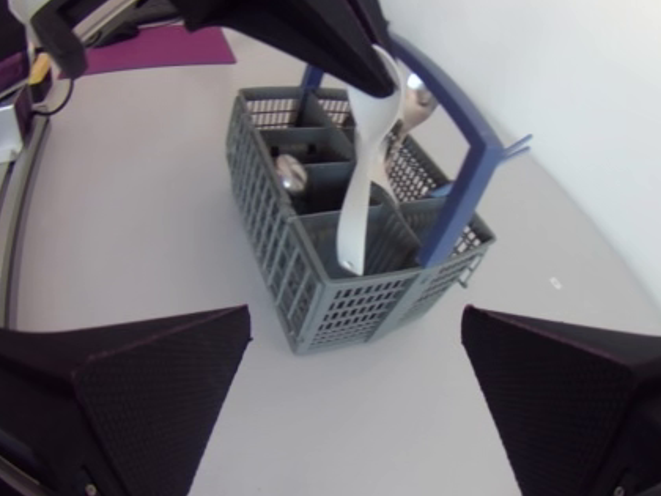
Query: What distance separates the blue handle near x=466, y=196 from the spot at pixel x=579, y=137?
Result: 615 millimetres.
Query: how far between the spot at pixel x=553, y=125 and the spot at pixel x=244, y=268
Result: 683 millimetres.
Query: If you stretched a string from the spot at pixel x=57, y=296 straight to the spot at pixel x=95, y=181, how long would it be?
Result: 149 millimetres.
